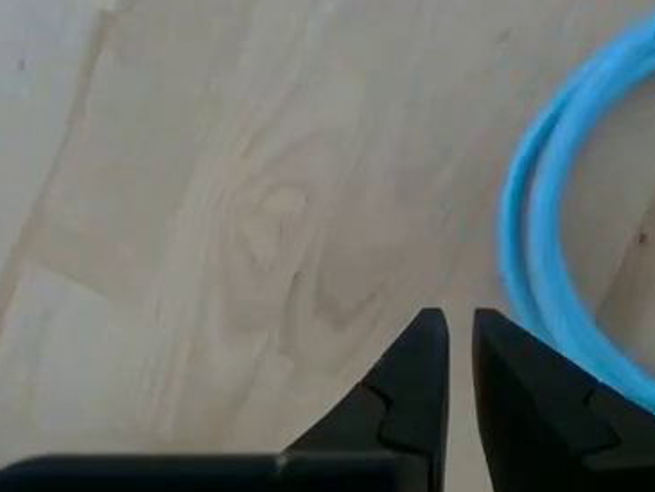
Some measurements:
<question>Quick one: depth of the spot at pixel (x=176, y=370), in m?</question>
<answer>Approximately 0.216 meters.</answer>
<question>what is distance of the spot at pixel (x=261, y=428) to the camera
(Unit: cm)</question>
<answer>About 21.0 centimeters.</answer>
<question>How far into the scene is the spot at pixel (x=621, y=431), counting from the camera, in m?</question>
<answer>The camera is 0.060 meters from the spot at pixel (x=621, y=431).</answer>
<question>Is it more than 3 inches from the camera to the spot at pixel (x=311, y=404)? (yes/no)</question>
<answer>yes</answer>
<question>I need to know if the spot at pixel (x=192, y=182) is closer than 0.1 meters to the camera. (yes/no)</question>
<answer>no</answer>
